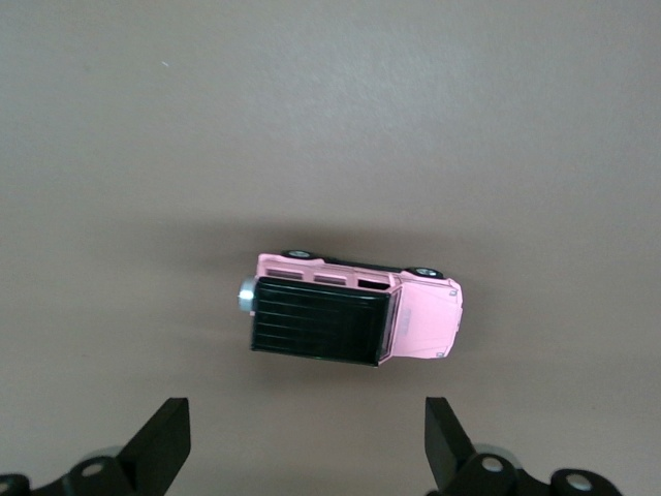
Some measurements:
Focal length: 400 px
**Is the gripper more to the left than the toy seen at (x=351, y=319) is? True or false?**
True

